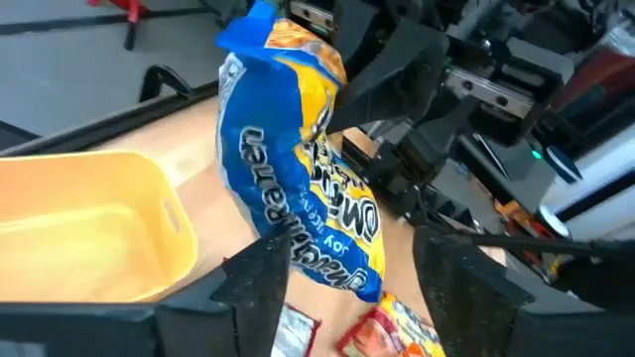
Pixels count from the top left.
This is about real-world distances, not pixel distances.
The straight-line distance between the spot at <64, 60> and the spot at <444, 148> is 180.1 cm.
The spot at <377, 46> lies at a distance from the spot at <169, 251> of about 28.0 cm.
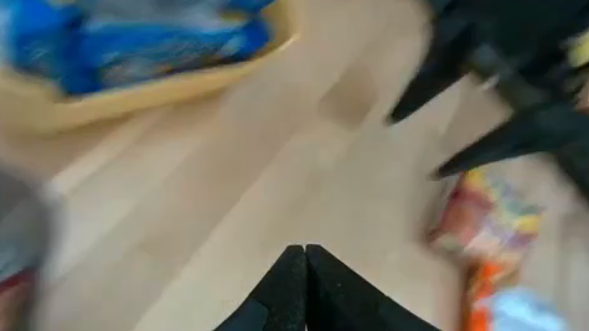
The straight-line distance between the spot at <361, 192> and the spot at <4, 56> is 29.0 cm.
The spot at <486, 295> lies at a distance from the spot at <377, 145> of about 17.3 cm.
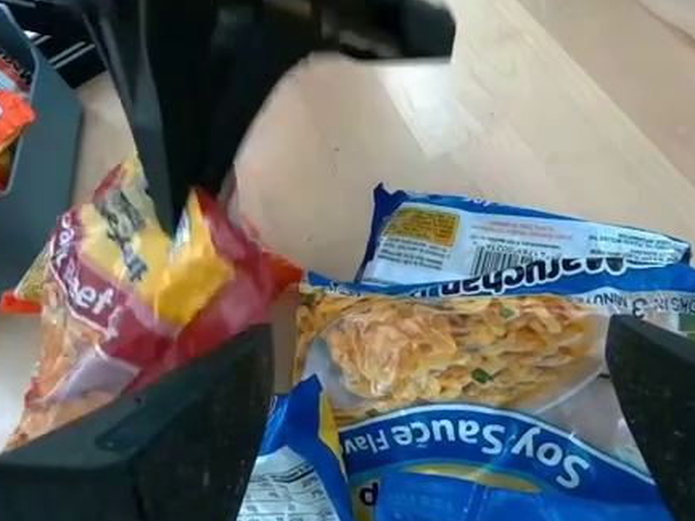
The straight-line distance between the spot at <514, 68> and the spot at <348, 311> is 19.6 cm.
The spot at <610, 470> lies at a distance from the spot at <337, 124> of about 24.1 cm.
